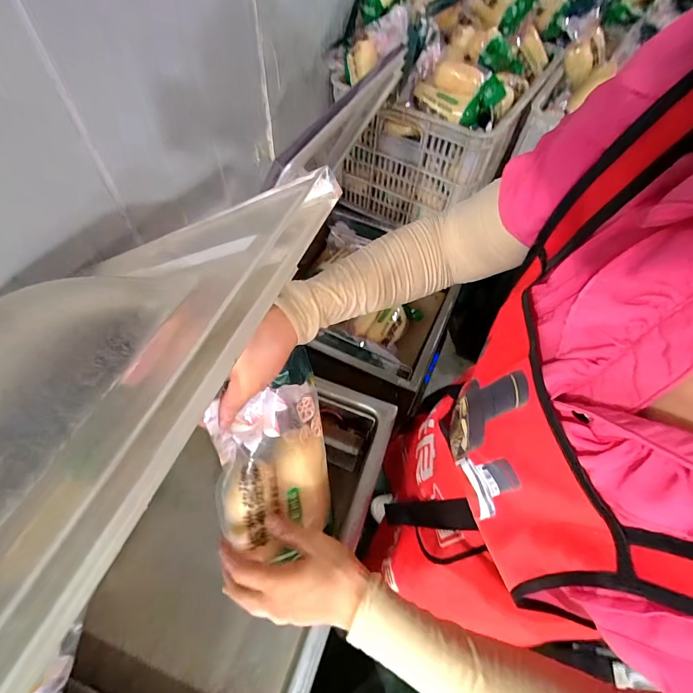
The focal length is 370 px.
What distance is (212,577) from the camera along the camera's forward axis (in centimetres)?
45.6

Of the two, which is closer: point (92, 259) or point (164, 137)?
point (92, 259)

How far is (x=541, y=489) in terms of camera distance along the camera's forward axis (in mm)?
239

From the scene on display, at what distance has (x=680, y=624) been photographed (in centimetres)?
17.2

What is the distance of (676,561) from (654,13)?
1.152 metres

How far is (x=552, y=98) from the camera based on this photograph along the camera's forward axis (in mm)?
897

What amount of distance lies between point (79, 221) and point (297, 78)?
0.532m

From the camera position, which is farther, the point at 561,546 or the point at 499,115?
the point at 499,115

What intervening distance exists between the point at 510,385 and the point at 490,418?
0.107 ft

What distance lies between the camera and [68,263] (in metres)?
0.564

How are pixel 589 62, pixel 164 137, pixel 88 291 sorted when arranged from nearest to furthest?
pixel 88 291
pixel 164 137
pixel 589 62

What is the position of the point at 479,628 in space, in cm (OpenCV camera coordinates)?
(15.5, 33.0, 43.9)

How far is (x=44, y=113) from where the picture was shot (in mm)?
462

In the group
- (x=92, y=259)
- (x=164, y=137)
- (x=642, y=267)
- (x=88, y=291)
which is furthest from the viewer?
(x=164, y=137)

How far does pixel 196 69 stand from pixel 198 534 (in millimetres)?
726

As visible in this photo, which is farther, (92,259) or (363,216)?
(363,216)

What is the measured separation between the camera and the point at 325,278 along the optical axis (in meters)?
0.353

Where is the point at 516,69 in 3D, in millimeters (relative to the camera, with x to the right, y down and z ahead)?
(382, -621, 840)

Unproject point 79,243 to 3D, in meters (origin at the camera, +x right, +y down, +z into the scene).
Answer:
(-0.405, -0.156, 0.569)

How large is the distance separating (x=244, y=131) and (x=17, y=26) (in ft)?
1.311

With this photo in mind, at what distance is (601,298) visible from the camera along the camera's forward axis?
194 mm

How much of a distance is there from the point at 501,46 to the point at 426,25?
0.180 meters

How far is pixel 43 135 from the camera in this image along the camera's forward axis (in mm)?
471
